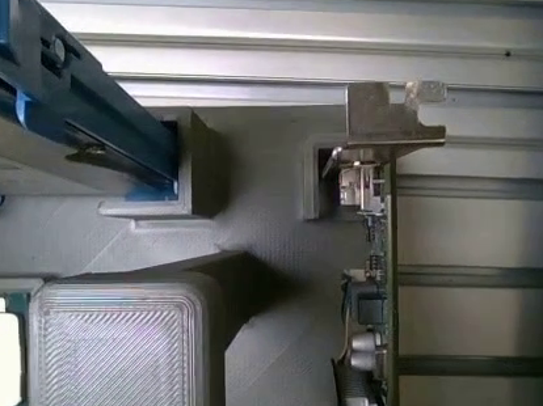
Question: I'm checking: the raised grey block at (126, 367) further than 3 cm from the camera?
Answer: yep

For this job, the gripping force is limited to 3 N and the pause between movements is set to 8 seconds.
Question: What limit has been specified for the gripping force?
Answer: The gripping force is limited to 3 N.

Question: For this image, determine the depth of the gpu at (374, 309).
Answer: 14.5 cm

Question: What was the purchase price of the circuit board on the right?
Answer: Cannot be determined from the photo

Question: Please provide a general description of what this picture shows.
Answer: The picture shows an upright circuit board with a metal bracket and a blue object near grey fixtures, with ridged silvery metal surfaces behind them.

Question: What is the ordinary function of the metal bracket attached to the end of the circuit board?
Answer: Securing the card to a chassis

